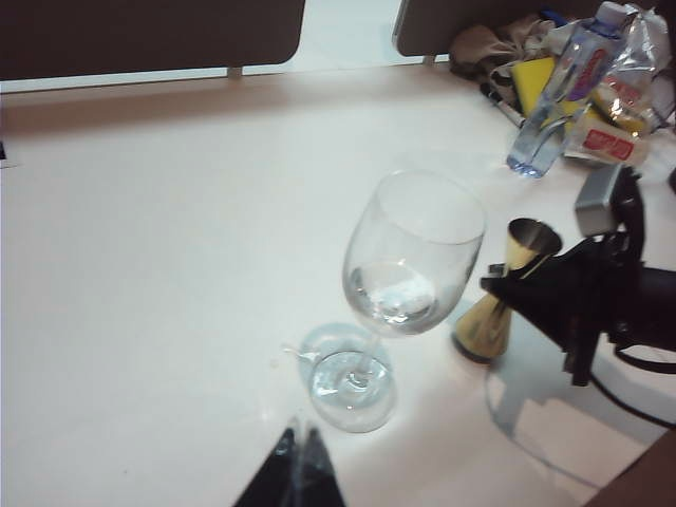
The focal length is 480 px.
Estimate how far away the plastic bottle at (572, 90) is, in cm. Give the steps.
Physical span ≈ 5.7 cm
Edge pixels: (550, 77), (588, 100)
Span in pixels = √((588 − 550)² + (100 − 77)²) = 44 px
Depth = focal length × physical span ÷ span in pixels = 480 × 5.7 ÷ 44 = 62.2 cm
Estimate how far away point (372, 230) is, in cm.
26.0
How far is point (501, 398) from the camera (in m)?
0.426
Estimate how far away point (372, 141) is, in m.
0.695
